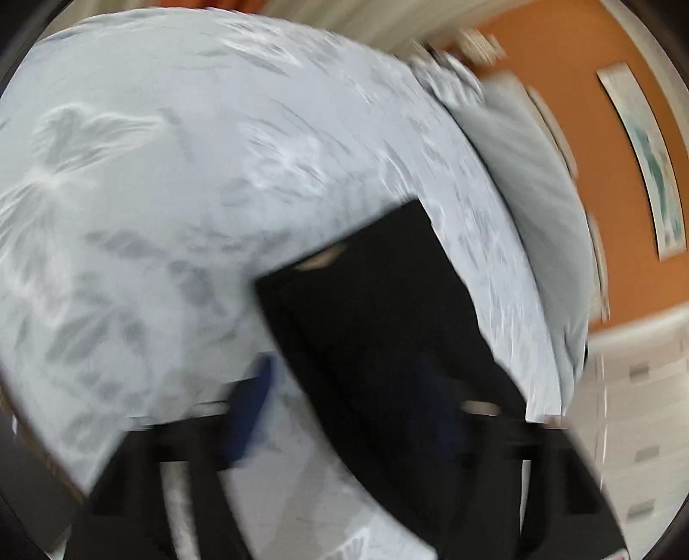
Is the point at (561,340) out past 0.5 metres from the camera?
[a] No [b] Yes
[b] Yes
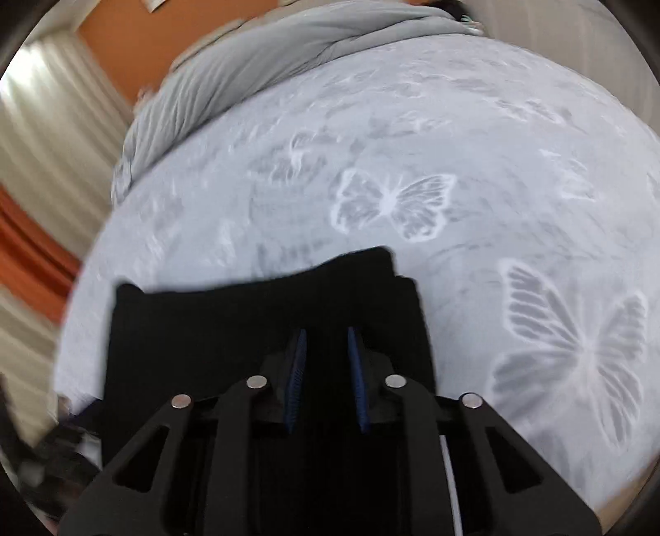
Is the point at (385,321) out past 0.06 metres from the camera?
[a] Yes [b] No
[a] Yes
